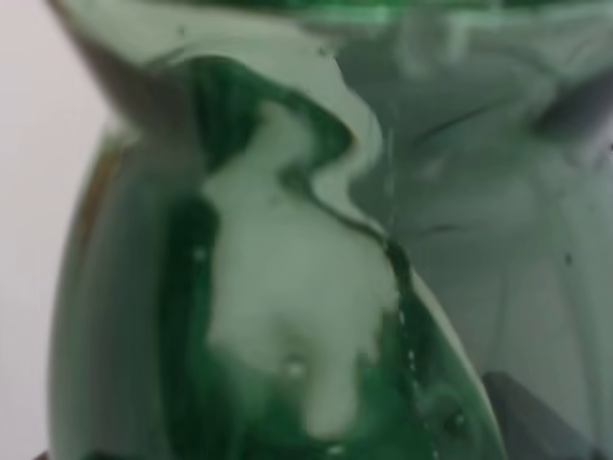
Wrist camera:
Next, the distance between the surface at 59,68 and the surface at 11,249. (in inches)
I'd say 2.8 inches.
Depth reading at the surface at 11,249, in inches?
About 7.4 inches.
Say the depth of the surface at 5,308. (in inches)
The depth is 7.2 inches.
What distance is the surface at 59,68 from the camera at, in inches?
About 8.4 inches.
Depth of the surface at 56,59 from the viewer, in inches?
Estimated at 8.4 inches.
